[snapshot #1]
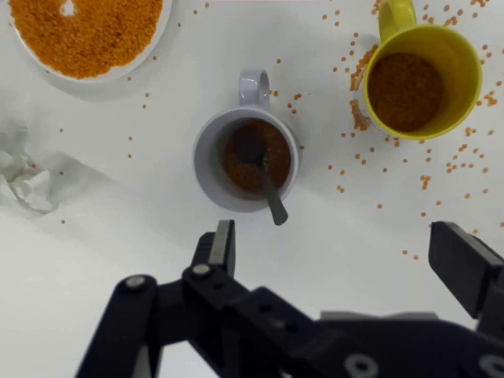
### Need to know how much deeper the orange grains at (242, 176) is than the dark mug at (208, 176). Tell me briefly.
Just about 6.5 cm.

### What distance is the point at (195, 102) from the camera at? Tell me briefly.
Around 39.1 cm.

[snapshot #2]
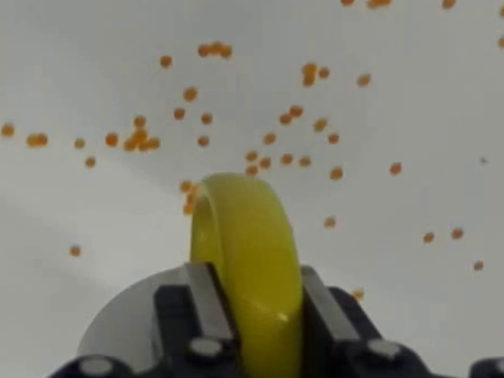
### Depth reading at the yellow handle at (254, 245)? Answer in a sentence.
The camera is 16.1 cm from the yellow handle at (254, 245).

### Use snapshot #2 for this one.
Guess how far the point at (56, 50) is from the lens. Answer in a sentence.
I'd say 25.6 cm.

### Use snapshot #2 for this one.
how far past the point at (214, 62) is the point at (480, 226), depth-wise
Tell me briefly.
by 5.6 cm

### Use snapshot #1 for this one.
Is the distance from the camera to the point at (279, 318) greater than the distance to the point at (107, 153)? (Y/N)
N

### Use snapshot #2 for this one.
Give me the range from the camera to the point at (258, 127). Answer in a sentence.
The point at (258, 127) sits about 28.7 cm away.

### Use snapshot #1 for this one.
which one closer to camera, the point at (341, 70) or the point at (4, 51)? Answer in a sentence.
It looks like the point at (341, 70) is nearer.

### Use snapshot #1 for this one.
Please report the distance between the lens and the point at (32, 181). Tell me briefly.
Somewhere near 41.3 cm.

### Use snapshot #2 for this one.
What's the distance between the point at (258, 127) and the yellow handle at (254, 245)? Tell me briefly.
Around 13.0 cm, point to point.

